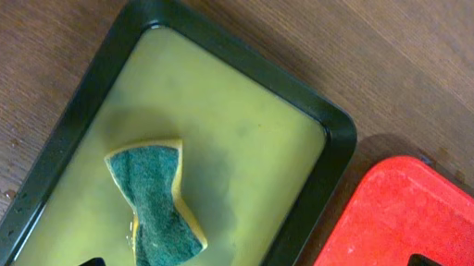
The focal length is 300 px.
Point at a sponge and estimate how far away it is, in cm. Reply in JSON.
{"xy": [143, 164], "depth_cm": 20.8}
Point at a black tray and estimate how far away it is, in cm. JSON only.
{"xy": [143, 15], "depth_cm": 21.4}
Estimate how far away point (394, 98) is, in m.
0.288
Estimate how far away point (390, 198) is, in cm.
29.3
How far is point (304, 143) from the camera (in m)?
0.265
